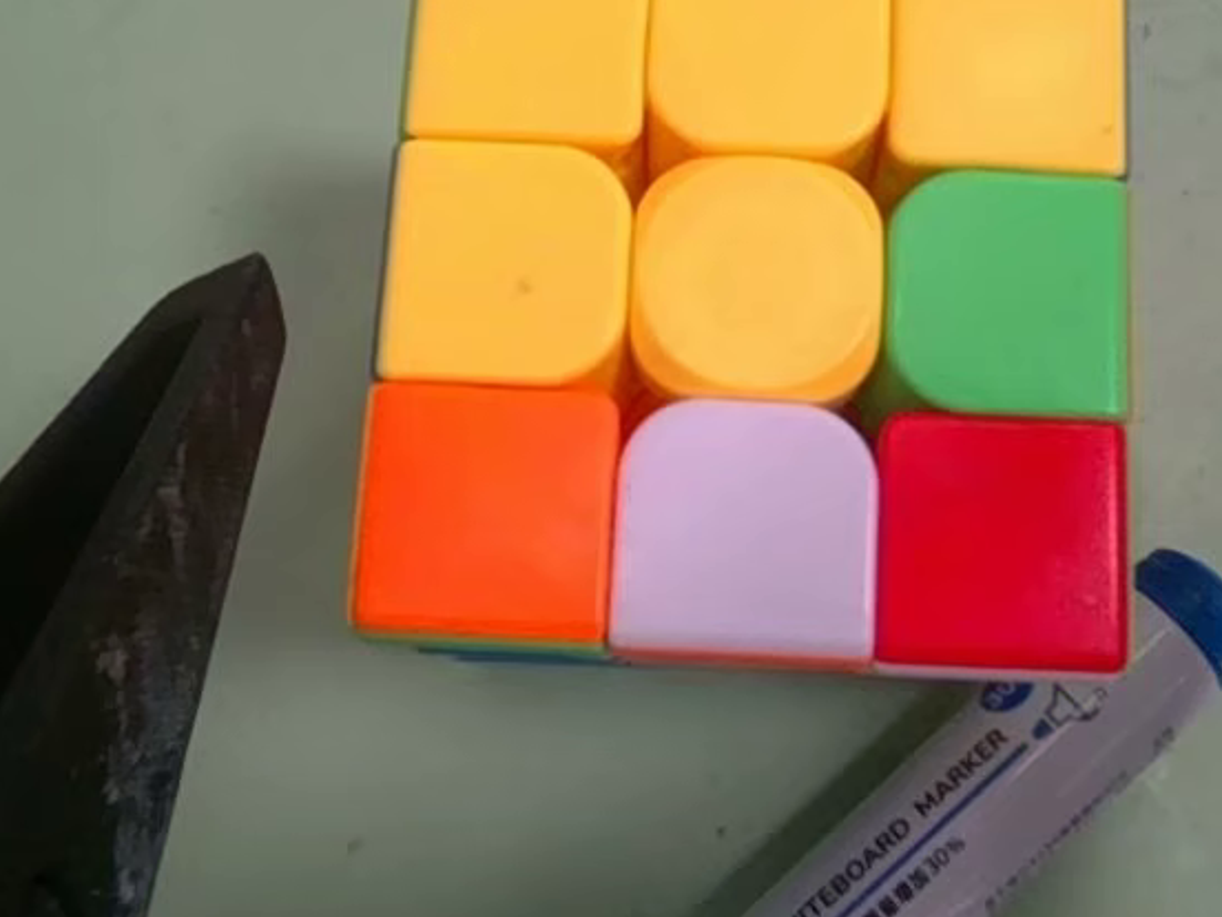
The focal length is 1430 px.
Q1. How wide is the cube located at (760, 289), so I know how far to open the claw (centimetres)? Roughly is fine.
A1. 2 centimetres

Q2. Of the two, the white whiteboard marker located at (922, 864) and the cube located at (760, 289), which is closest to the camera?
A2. the cube

